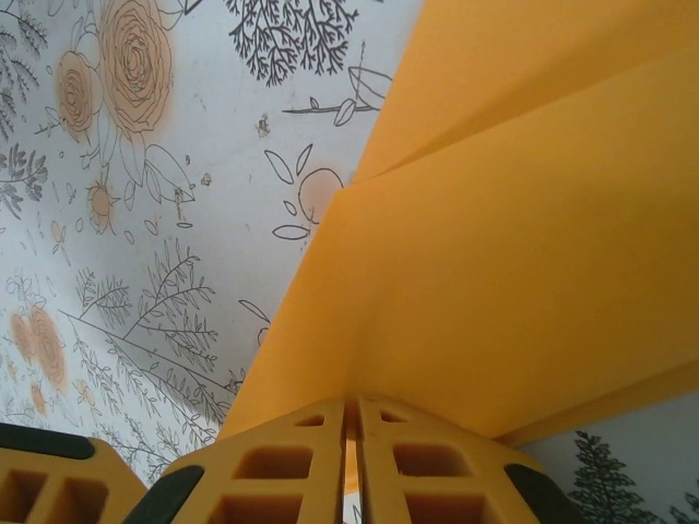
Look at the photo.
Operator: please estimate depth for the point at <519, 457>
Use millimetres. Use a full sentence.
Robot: Seen from the camera, the point at <519, 457> lies at a depth of 66 mm.
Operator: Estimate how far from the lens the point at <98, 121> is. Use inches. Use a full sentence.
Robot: Seen from the camera, the point at <98, 121> lies at a depth of 5.6 in.
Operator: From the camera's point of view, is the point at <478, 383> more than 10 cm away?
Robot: No.
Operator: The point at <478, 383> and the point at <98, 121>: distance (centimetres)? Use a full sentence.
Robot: Measured in 3D, the distance from the point at <478, 383> to the point at <98, 121> is 14.2 cm.
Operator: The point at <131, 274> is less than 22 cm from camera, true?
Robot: Yes.
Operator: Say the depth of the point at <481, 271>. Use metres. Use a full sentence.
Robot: From the lens, the point at <481, 271> is about 0.068 m away.
